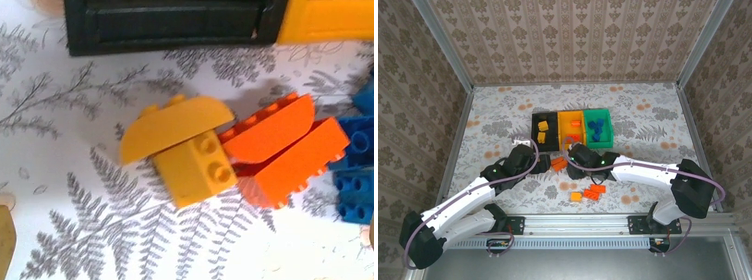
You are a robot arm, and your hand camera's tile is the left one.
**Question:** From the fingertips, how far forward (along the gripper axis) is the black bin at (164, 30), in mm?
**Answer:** about 117 mm

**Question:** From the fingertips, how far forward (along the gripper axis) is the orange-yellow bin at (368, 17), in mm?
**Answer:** about 154 mm

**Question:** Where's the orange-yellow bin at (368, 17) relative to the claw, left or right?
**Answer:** right

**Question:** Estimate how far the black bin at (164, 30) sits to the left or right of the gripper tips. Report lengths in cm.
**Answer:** 1.4 cm left

